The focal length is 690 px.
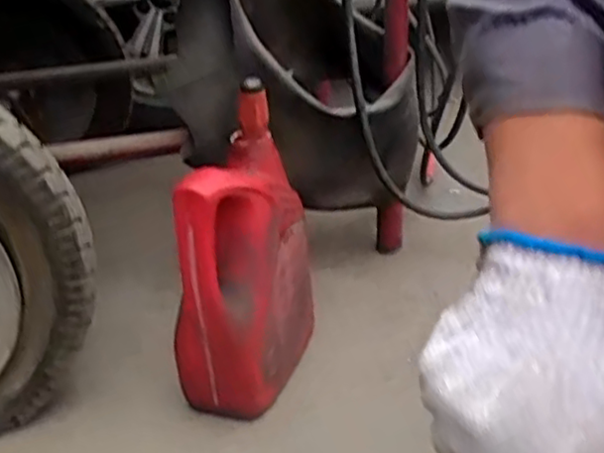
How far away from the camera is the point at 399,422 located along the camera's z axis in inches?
30.22

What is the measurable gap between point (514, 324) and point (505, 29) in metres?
0.140

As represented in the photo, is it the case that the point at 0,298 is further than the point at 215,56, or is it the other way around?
the point at 215,56

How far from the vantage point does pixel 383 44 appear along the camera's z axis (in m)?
0.994

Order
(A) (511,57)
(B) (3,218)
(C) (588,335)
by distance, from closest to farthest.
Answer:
(C) (588,335)
(A) (511,57)
(B) (3,218)

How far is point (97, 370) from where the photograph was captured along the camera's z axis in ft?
2.894

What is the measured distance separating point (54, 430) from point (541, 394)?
68.8 centimetres

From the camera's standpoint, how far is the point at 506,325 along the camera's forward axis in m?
0.273

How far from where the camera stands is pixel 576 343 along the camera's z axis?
0.855ft

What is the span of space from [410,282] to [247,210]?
401 mm

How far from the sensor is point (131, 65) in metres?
1.493

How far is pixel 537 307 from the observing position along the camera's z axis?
0.870 ft

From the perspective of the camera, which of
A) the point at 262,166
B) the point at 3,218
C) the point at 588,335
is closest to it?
the point at 588,335

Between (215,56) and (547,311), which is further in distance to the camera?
(215,56)

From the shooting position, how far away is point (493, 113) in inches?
12.52

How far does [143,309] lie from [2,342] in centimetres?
26.4

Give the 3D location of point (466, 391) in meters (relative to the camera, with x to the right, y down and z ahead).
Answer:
(0.066, 0.066, 0.273)

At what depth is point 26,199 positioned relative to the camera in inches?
27.36

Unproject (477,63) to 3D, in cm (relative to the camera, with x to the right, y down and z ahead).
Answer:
(8.5, -7.9, 33.4)

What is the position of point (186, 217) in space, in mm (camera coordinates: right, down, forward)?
(-117, -9, 706)

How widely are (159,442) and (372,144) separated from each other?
19.29 inches

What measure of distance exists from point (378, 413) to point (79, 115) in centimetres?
107.1
